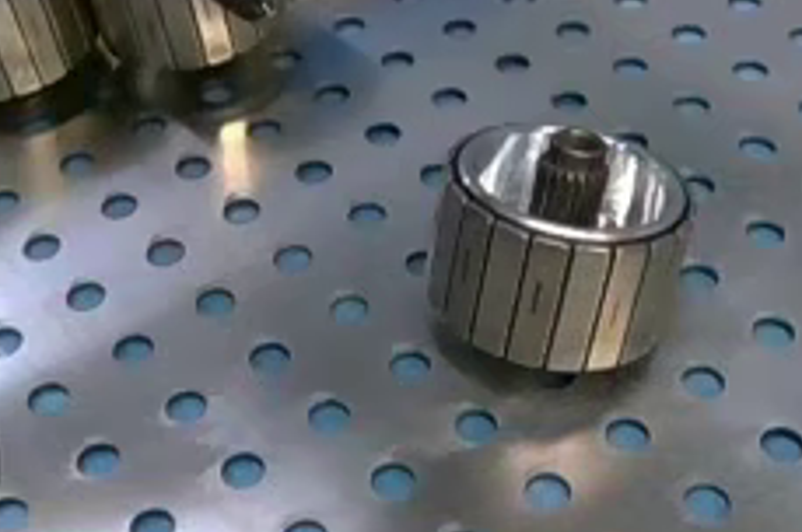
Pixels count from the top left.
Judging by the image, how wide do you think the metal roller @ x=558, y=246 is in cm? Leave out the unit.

3.3

